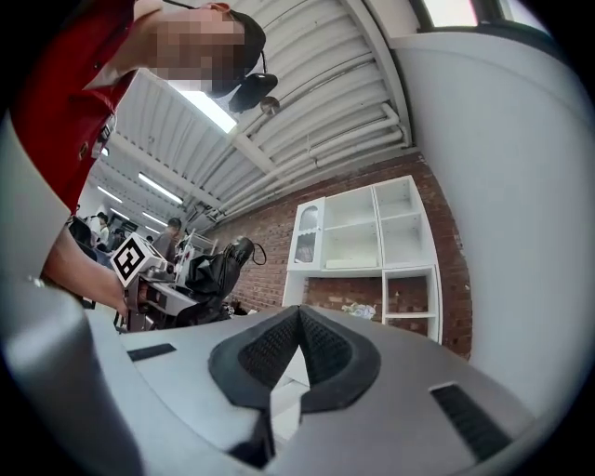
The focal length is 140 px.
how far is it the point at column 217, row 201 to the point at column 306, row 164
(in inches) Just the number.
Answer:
111.0
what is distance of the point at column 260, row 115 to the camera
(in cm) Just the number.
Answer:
149.5
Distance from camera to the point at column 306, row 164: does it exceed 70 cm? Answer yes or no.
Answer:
Yes.
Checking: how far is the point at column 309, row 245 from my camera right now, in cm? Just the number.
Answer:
112.6
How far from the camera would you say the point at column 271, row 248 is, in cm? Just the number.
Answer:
196.0
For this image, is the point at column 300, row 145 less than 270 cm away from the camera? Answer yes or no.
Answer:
Yes.
